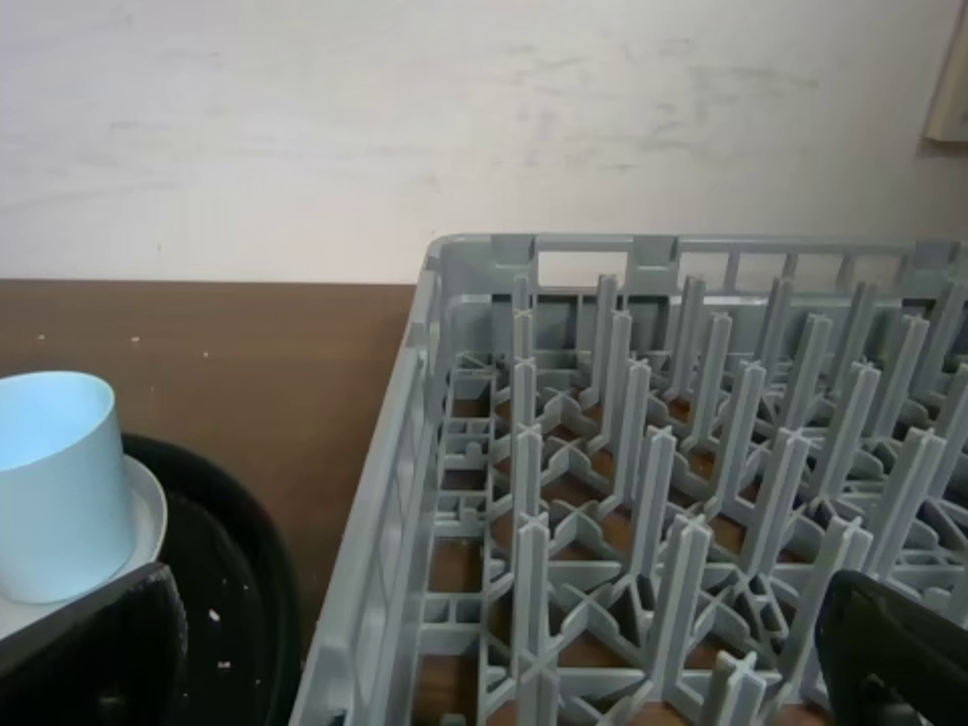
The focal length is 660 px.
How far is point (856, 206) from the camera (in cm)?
58.1
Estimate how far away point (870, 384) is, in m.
0.311
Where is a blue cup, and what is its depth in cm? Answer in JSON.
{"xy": [9, 474], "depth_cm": 24.5}
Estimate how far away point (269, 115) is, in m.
0.562
